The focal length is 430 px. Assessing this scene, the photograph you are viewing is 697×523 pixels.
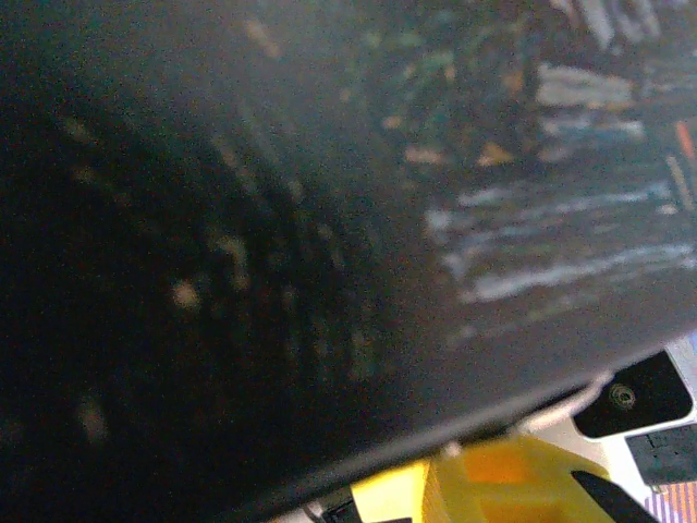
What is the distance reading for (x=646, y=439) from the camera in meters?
0.148

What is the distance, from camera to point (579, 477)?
44 mm

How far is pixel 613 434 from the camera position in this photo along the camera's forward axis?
0.513 ft
